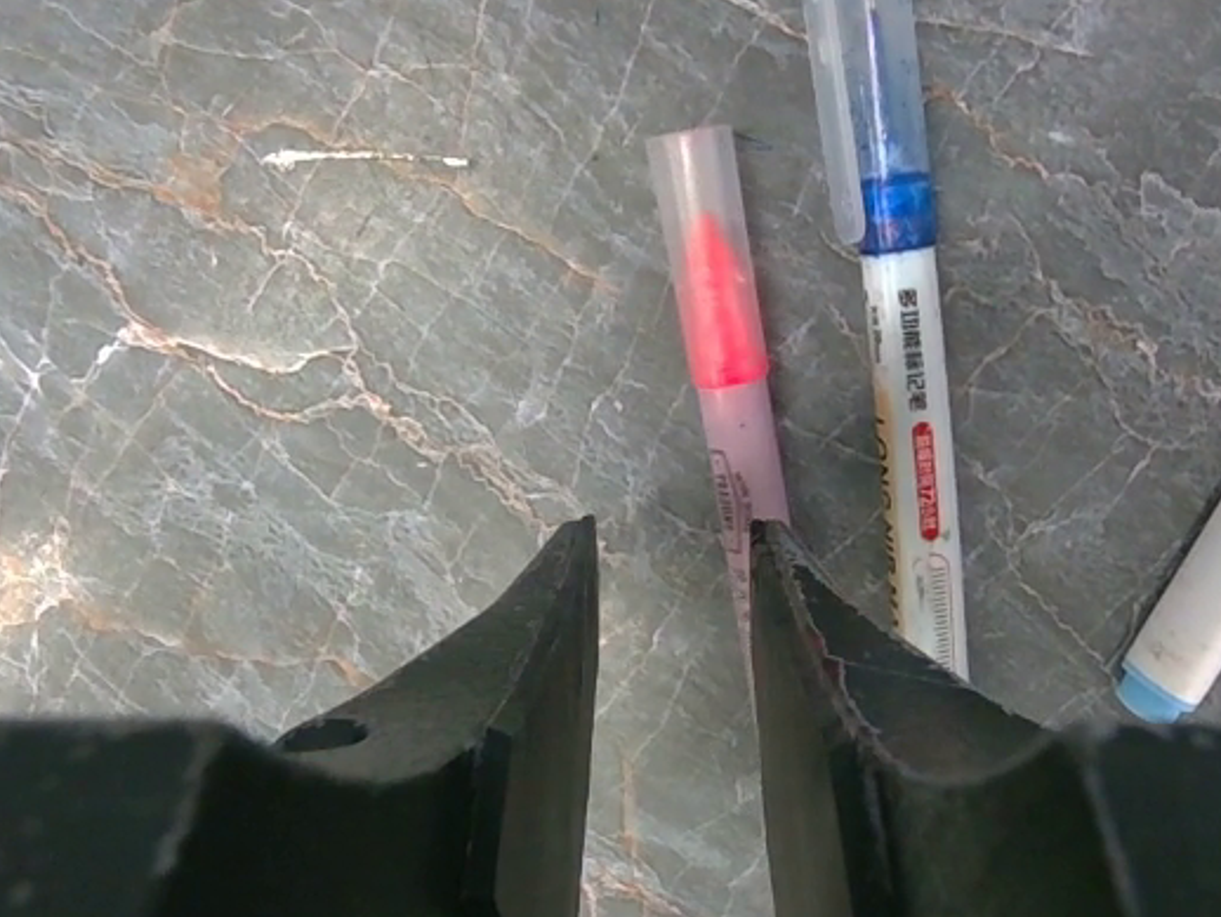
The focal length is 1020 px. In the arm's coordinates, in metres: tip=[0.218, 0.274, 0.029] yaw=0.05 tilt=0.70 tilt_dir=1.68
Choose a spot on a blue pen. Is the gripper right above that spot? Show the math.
Blue pen: at (901, 305)
Spot straight below the gripper: (683, 500)
Error right in the image ≈ 0.034 m
Error up in the image ≈ 0.033 m
Image right, in the arm's axes = (cos(yaw), sin(yaw)) = (cos(0.05), sin(0.05)) = (0.999, 0.050)
Image up, in the arm's axes = (-sin(yaw), cos(yaw)) = (-0.050, 0.999)
Move = error right × image right + error up × image up = 0.034 × (0.999, 0.050) + 0.033 × (-0.050, 0.999) = (0.032, 0.035) m
Goal = tip + move = (0.218, 0.274) + (0.032, 0.035) = (0.250, 0.309) m
Distance to move = √(0.032² + 0.035²) = 0.047 m
Lined up (within 0.02 m)? 0.047 ≥ 0.02, so no
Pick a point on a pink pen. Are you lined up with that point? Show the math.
Pink pen: at (724, 364)
Spot straight below the gripper: (683, 500)
Error right in the image ≈ 0.007 m
Error up in the image ≈ 0.025 m
Image right, in the arm's axes = (cos(yaw), sin(yaw)) = (cos(0.05), sin(0.05)) = (0.999, 0.050)
Image up, in the arm's axes = (-sin(yaw), cos(yaw)) = (-0.050, 0.999)
Move = error right × image right + error up × image up = 0.007 × (0.999, 0.050) + 0.025 × (-0.050, 0.999) = (0.006, 0.025) m
Goal = tip + move = (0.218, 0.274) + (0.006, 0.025) = (0.224, 0.299) m
Distance to move = √(0.006² + 0.025²) = 0.026 m
Lined up (within 0.02 m)? 0.026 ≥ 0.02, so no
